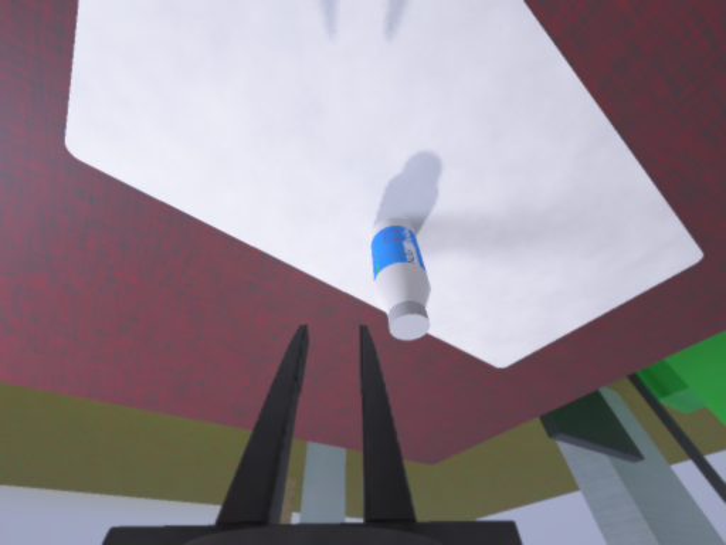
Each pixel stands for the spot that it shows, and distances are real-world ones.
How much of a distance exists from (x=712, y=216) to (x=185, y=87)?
51.0 centimetres

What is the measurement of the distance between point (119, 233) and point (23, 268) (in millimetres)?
133

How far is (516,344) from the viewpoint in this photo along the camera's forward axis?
0.44m

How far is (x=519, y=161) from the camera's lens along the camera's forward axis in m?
0.26

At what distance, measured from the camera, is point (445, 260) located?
0.33 meters

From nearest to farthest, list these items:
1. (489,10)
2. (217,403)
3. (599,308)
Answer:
(489,10)
(599,308)
(217,403)

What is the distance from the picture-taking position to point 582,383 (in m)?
0.53

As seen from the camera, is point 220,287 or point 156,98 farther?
point 220,287

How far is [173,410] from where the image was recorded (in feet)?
1.79

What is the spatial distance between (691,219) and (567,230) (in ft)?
0.42

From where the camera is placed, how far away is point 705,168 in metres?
0.27

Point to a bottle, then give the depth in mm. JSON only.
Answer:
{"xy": [400, 278], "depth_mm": 229}

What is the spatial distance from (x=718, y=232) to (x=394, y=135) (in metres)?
0.37

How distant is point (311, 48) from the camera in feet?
0.68

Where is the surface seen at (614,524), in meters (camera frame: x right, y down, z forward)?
(1.053, 1.053, 1.231)

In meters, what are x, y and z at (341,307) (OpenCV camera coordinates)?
(-0.028, 0.045, 0.378)

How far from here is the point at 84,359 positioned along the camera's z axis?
433 mm

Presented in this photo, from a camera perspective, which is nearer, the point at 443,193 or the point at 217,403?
the point at 443,193
